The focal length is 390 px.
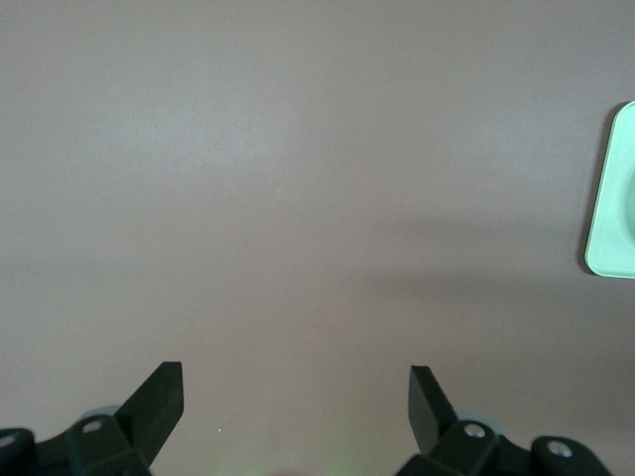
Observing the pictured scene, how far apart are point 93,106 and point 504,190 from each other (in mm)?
647

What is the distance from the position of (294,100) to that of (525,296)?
480mm

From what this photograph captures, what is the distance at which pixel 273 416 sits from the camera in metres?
0.665

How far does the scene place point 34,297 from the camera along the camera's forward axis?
0.639m

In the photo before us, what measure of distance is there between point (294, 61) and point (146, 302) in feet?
1.479

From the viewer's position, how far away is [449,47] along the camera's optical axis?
561mm

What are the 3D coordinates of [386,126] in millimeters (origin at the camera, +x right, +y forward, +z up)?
(100, 582, 176)

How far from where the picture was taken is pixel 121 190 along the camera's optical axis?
1.990 ft

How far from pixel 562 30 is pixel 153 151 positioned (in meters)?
0.635

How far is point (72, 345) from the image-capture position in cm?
65.2

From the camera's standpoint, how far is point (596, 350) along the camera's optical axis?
24.88 inches

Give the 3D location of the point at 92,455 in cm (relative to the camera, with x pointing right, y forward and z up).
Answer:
(-5.5, 9.2, -5.2)

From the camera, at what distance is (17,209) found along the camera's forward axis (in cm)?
61.5

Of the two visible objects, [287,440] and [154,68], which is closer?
[154,68]

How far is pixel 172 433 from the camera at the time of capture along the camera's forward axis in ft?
2.219

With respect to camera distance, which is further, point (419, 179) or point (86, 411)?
point (86, 411)

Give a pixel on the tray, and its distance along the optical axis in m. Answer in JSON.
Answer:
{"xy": [613, 198], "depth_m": 0.587}
